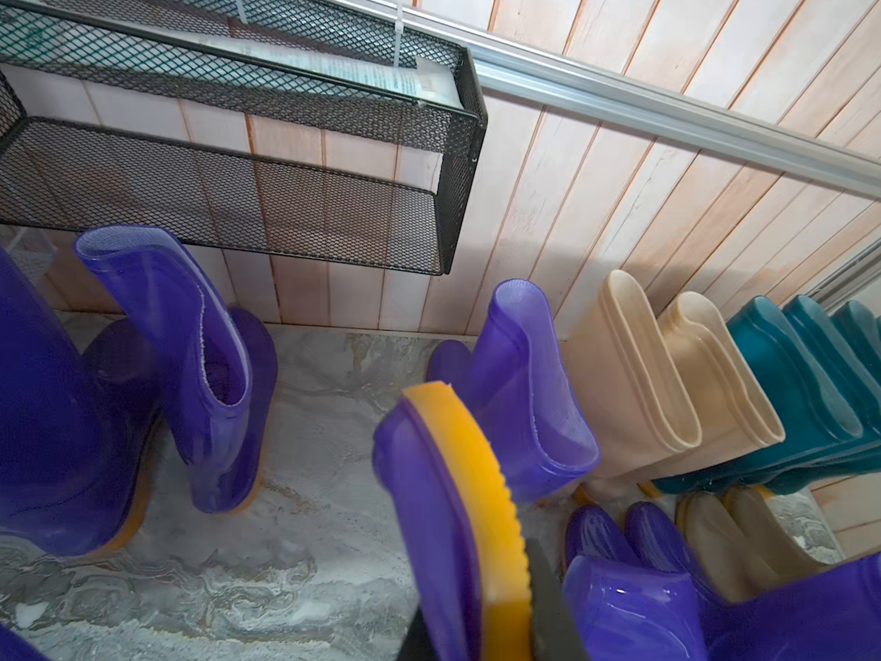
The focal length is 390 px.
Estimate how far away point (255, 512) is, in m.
0.42
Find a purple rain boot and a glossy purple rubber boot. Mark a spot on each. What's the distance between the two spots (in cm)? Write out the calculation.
Purple rain boot: at (51, 414), depth ~ 27.4 cm
Glossy purple rubber boot: at (510, 383), depth ~ 32.0 cm
Difference in the image plane ~ 32.7 cm
Depth difference = 32.0 - 27.4 = 4.6 cm
Total distance = sqrt(difference in the image plane**2 + depth difference**2) = sqrt(32.7**2 + 4.6**2) = 33.0 cm
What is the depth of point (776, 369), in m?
0.40
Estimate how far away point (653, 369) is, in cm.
32.9
